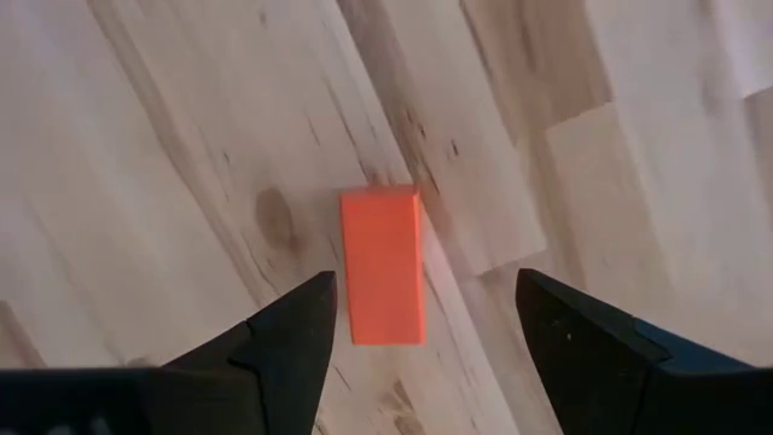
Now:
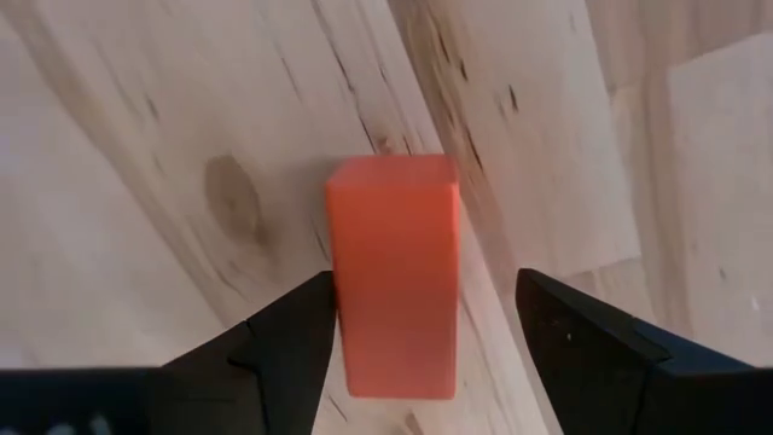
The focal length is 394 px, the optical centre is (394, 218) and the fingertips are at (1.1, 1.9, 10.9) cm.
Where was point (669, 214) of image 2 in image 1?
[562, 221]
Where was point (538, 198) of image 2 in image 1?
[476, 211]
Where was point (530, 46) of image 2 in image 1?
[462, 117]
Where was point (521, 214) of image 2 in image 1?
[466, 222]
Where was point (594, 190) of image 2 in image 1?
[511, 205]
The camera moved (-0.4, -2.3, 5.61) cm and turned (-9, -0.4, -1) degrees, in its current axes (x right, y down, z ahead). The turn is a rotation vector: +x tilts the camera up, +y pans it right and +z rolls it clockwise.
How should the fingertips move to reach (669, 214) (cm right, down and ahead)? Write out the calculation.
In image 1: (562, 221)
Lens distortion: small
With the camera's turn undone = (562, 221) rotated by (9, 0.4, 1) degrees = (568, 162)
Disparity in x = 568 - 669 = -101 px
Pixels from centre = 568 - 394 = 174 px
Depth = (focal length * move right - pixels from centre * move ahead) / disparity = (394 * (-0.4) - 174 * 5.61) / (-101) = (-157.6 - 976.14) / (-101) = -1133.74 / (-101) = 11.2 cm
Right of the camera = (x - centre x) * depth / focal length = (669 - 394) * 11.2 / 394 = 7.8 cm
Down from the camera = (y - centre y) * depth / focal length = (214 - 218) * 11.2 / 394 = -0.1 cm
Offset = (right, down, depth) - fingertips = (7.8, -0.1, 11.2) - (1.1, 1.9, 10.9) = (6.7, -2.0, 0.3) cm
Is that point where the fingertips would close? no
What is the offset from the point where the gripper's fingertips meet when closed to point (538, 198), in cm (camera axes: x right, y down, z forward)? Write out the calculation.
In image 1: (476, 211)
Lens distortion: small
With the camera's turn undone = (476, 211) rotated by (9, 0.4, 1) degrees = (481, 150)
Disparity in x = 481 - 538 = -57 px
Pixels from centre = 481 - 394 = 87 px
Depth = (focal length * move right - pixels from centre * move ahead) / disparity = (394 * (-0.4) - 87 * 5.61) / (-57) = (-157.6 - 488.07) / (-57) = -645.67 / (-57) = 11.3 cm
Right of the camera = (x - centre x) * depth / focal length = (538 - 394) * 11.3 / 394 = 4.1 cm
Down from the camera = (y - centre y) * depth / focal length = (198 - 218) * 11.3 / 394 = -0.6 cm
Offset = (right, down, depth) - fingertips = (4.1, -0.6, 11.3) - (1.1, 1.9, 10.9) = (3.0, -2.5, 0.4) cm
Is that point where the fingertips would close? no
